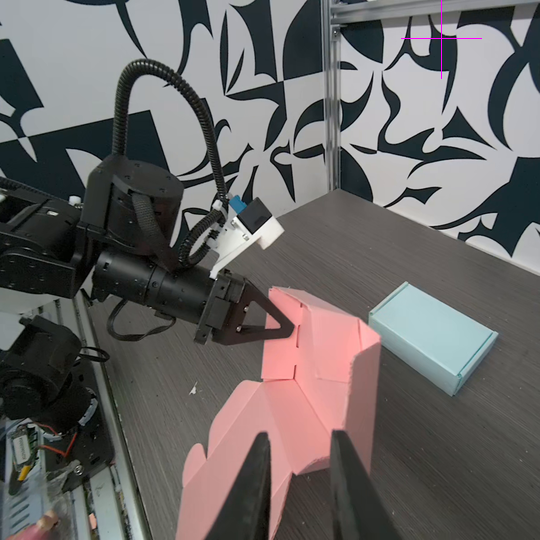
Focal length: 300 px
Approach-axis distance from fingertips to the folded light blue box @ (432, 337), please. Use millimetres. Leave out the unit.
289
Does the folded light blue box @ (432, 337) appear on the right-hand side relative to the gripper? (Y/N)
Y
